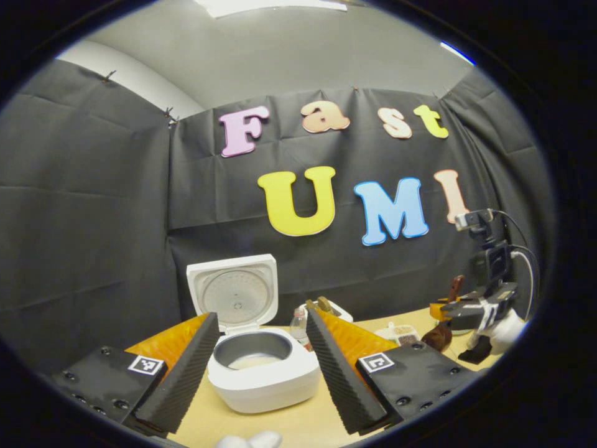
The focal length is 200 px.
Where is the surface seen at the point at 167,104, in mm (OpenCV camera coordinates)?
(-1489, -1702, 1610)

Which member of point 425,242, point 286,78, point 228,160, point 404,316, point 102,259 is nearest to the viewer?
point 102,259

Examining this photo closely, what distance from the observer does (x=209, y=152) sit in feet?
3.19

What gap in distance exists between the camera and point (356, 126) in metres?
0.93

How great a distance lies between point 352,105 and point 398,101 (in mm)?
369

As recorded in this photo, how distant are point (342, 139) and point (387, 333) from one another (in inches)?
39.86

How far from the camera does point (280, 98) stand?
3.299ft

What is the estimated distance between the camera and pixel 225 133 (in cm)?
98.4

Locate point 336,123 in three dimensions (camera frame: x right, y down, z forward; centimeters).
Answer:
(23.0, -61.1, 94.3)

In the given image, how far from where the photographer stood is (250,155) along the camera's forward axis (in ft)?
3.13

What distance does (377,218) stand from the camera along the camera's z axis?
88.6cm

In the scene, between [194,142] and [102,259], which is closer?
[102,259]

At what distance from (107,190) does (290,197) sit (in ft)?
2.82

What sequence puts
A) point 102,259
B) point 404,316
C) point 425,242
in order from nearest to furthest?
point 102,259 < point 404,316 < point 425,242

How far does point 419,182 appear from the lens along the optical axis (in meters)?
0.88

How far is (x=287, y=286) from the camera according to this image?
89.0cm

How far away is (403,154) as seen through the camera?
0.91m

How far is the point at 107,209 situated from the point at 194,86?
8.582 ft

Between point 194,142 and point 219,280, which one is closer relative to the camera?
point 219,280

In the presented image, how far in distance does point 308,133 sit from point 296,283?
0.85m

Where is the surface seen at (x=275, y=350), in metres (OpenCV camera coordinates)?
(-0.050, 0.463, 0.522)

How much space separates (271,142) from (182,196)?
0.58 metres

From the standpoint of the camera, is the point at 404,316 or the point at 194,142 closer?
the point at 404,316
